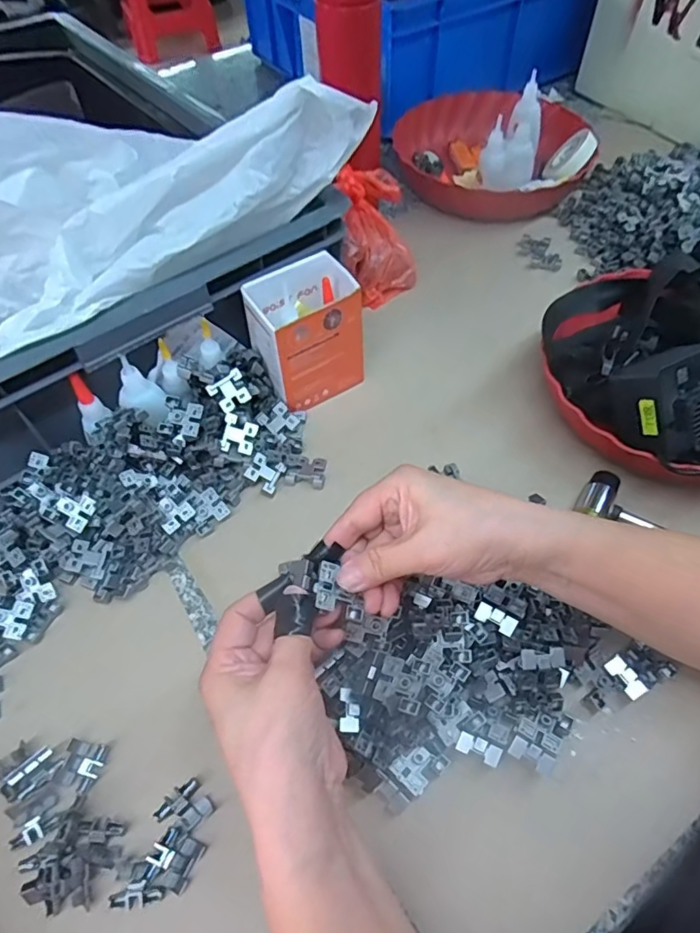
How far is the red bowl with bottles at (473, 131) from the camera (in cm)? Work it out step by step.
Opposite edges: (393, 151), (594, 152)
Real size ≈ 24.4 cm
Apparent size = √((594 - 393)² + (152 - 151)²) = 201 px
Focal length ≈ 540 px
Depth = focal length × real size / apparent size = 540 × 24.4 / 201 = 65.6 cm
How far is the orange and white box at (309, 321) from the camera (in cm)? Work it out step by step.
Opposite edges: (283, 266), (339, 395)
Real size ≈ 12.5 cm
Apparent size = √((339 - 283)² + (395 - 266)²) = 141 px
Depth = focal length × real size / apparent size = 540 × 12.5 / 141 = 47.9 cm
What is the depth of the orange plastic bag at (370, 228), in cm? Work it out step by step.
Opposite edges: (348, 164), (374, 310)
Real size ≈ 15.6 cm
Apparent size = √((374 - 348)² + (310 - 164)²) = 148 px
Depth = focal length × real size / apparent size = 540 × 15.6 / 148 = 56.9 cm
